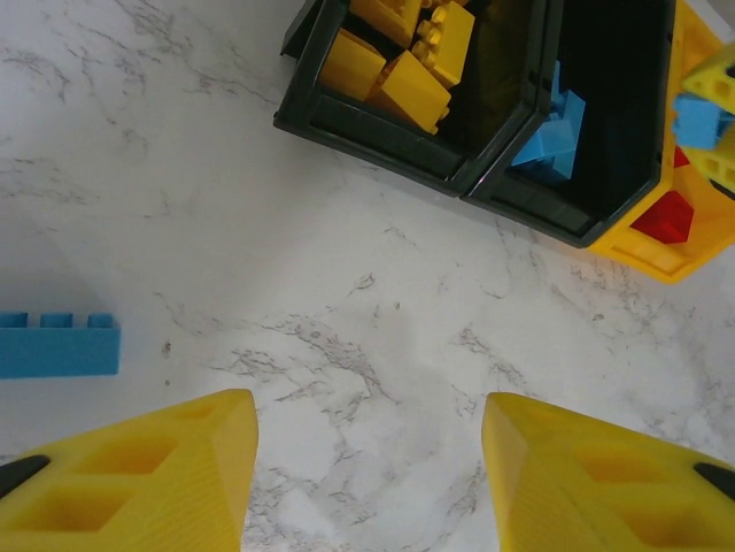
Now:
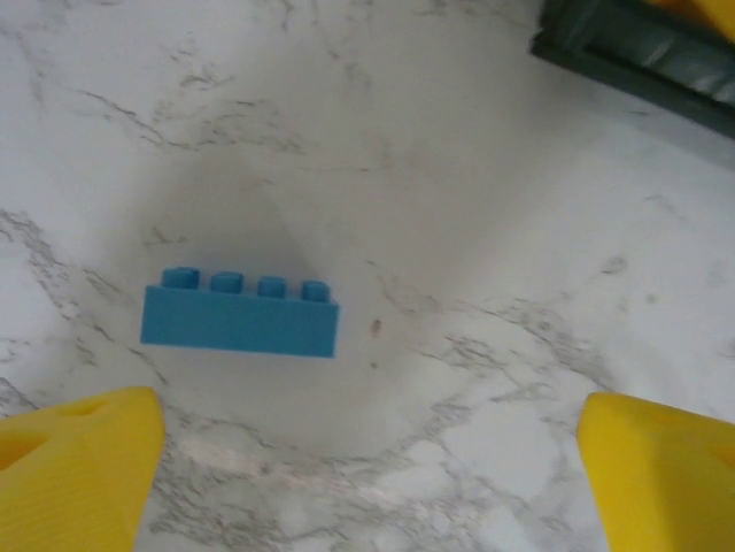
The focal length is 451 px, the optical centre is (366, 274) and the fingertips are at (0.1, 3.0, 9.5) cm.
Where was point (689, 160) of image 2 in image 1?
[415, 202]
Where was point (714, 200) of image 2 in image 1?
[435, 230]
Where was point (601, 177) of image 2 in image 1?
[348, 216]
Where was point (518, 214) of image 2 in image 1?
[285, 247]
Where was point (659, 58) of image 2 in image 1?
[369, 132]
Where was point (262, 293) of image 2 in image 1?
[44, 325]
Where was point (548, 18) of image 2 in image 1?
[281, 102]
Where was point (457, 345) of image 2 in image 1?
[242, 357]
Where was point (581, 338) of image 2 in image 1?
[346, 341]
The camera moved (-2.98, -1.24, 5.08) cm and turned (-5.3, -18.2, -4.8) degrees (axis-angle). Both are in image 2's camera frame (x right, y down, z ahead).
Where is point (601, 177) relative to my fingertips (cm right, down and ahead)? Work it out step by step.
Same point in image 1: (348, 216)
Lens distortion: small
With the camera's turn undone = (348, 216) rotated by (5.3, 18.2, 4.8) degrees = (503, 174)
Parallax in x = 503 - 601 = -98 px
Pixels from centre = 503 - 366 = 137 px
Depth = (focal length × move right - pixels from centre × move ahead) / parallax = (451 × (-2.98) - 137 × 5.08) / (-98) = (-1343.98 - 695.96) / (-98) = -2039.94 / (-98) = 20.8 cm
Right of the camera ≈ 11.0 cm
Down from the camera ≈ -4.5 cm
Offset = (right, down, depth) - fingertips = (11.0, -4.5, 20.8) - (0.1, 3.0, 9.5) = (10.9, -7.5, 11.3) cm
Between the fingers? no
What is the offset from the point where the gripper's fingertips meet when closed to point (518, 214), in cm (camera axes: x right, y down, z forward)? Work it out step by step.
Same point in image 1: (285, 247)
Lens distortion: small
With the camera's turn undone = (285, 247) rotated by (5.3, 18.2, 4.8) degrees = (434, 204)
Parallax in x = 434 - 518 = -84 px
Pixels from centre = 434 - 366 = 68 px
Depth = (focal length × move right - pixels from centre × move ahead) / parallax = (451 × (-2.98) - 68 × 5.08) / (-84) = (-1343.98 - 345.44) / (-84) = -1689.42 / (-84) = 20.1 cm
Right of the camera = (x - centre x) × depth / focal length = (518 - 366) × 20.1 / 451 = 6.8 cm
Down from the camera = (y - centre y) × depth / focal length = (214 - 274) × 20.1 / 451 = -2.7 cm
Offset = (right, down, depth) - fingertips = (6.8, -2.7, 20.1) - (0.1, 3.0, 9.5) = (6.7, -5.7, 10.6) cm
Between the fingers? no
